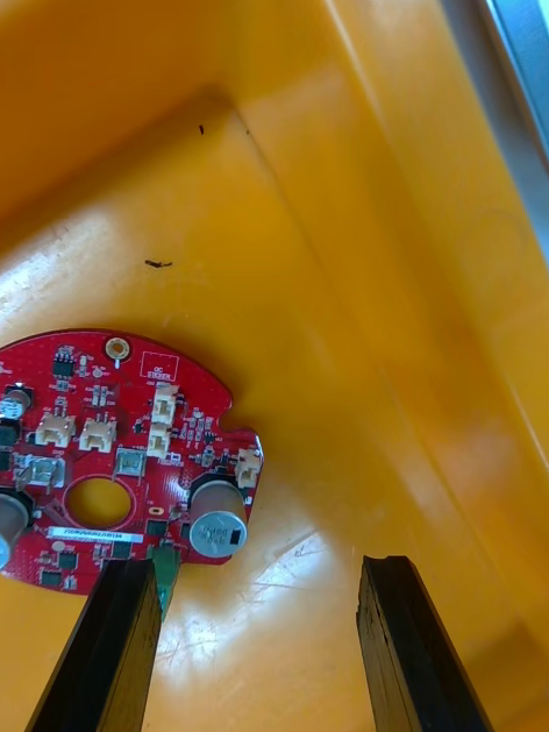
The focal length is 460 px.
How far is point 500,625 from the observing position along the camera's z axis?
7.36 inches

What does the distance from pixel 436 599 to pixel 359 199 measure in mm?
156

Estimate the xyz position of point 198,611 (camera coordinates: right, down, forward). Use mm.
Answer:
(-27, 86, 161)

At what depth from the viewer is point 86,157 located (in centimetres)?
11.7

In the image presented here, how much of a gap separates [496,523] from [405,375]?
2.26 inches

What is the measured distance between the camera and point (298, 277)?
139 millimetres

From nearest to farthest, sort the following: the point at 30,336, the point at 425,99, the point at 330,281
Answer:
the point at 425,99, the point at 30,336, the point at 330,281

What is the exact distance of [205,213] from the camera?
5.11 inches

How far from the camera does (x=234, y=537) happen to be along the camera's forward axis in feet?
0.413

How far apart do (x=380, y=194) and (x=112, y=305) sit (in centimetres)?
8.2

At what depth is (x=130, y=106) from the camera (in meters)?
0.108

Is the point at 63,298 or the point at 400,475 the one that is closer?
the point at 63,298

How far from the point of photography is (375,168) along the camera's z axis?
0.083 metres

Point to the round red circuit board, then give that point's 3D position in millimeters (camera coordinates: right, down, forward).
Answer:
(109, 462), at (-47, 28, 130)

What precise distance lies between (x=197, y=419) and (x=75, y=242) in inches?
2.37

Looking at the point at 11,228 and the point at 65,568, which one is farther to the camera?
the point at 65,568

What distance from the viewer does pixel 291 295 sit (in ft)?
0.458

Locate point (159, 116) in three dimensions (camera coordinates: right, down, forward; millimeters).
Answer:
(-31, -67, 120)
